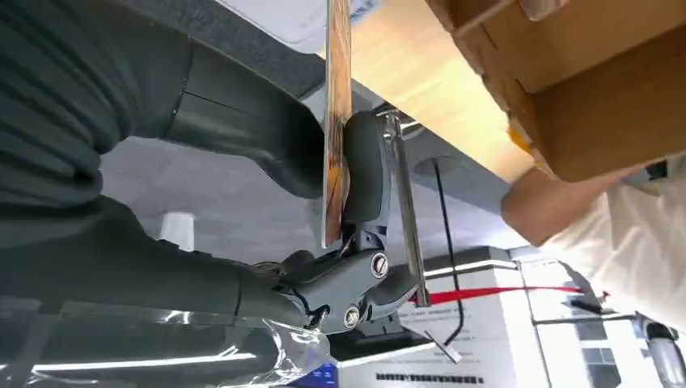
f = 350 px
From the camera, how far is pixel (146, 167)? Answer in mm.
2054
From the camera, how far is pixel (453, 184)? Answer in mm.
2744
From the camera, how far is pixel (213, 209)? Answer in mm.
2811
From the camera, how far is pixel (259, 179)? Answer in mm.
2347
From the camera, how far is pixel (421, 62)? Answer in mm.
306
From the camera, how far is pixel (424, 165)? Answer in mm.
2359
